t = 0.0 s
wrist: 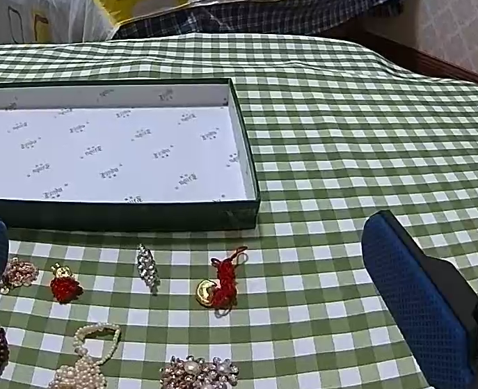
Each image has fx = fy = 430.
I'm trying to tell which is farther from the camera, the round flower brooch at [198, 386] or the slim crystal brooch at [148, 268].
The slim crystal brooch.
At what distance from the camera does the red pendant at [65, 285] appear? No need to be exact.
29 centimeters.
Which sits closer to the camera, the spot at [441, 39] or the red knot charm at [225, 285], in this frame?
The red knot charm at [225, 285].
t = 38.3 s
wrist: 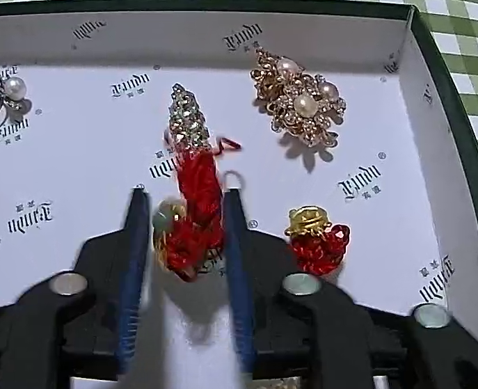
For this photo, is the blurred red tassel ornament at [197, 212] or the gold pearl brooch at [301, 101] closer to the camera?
The blurred red tassel ornament.
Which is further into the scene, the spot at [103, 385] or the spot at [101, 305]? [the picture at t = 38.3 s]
The spot at [103, 385].
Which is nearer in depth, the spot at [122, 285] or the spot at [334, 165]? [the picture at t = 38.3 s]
The spot at [122, 285].
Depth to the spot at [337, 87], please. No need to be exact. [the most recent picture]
17 centimeters.
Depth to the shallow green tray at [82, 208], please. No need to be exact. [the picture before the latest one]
33 centimeters.
